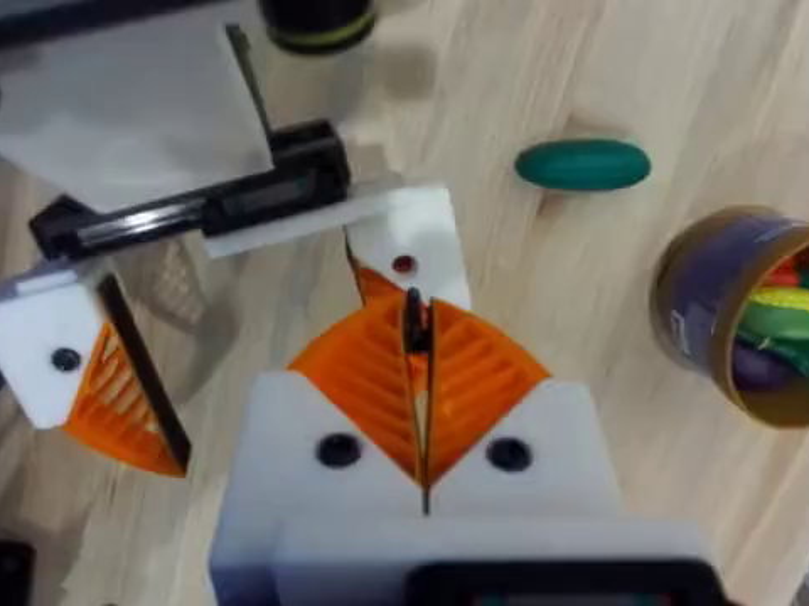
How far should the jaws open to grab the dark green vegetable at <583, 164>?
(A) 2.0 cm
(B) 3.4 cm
B

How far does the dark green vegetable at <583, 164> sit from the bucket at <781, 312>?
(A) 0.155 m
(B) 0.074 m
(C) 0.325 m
A

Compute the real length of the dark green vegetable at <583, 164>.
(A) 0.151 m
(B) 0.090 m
B

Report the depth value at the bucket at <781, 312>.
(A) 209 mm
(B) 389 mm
B

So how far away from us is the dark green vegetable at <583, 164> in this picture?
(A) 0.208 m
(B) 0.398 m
B

